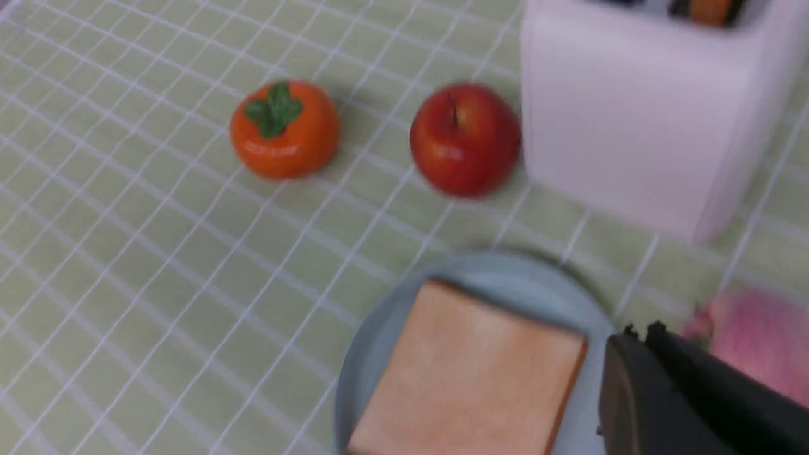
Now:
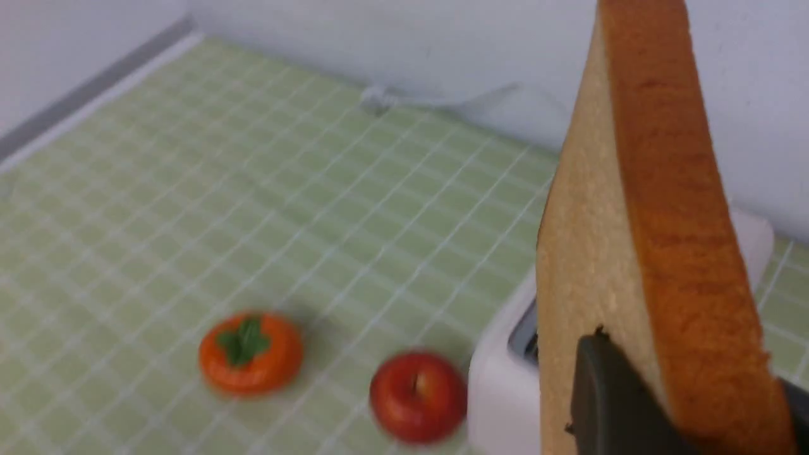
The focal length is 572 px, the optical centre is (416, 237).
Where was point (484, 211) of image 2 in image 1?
out of view
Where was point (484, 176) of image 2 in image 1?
out of view
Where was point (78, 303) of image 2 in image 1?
[115, 112]
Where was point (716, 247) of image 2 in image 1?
moved
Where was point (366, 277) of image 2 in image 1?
[401, 34]
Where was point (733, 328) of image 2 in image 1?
on the gripper
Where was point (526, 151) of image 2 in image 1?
out of view
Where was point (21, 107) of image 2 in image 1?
out of view
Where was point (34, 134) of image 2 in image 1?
out of view
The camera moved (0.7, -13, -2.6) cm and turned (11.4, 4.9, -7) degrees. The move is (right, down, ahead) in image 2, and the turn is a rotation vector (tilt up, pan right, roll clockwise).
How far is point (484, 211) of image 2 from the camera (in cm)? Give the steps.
Same point in image 1: out of view, so can't triangulate
Estimated depth: about 64.7 cm
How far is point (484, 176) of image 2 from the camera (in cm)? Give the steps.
Same point in image 1: out of view, so can't triangulate
Estimated depth: about 68.3 cm
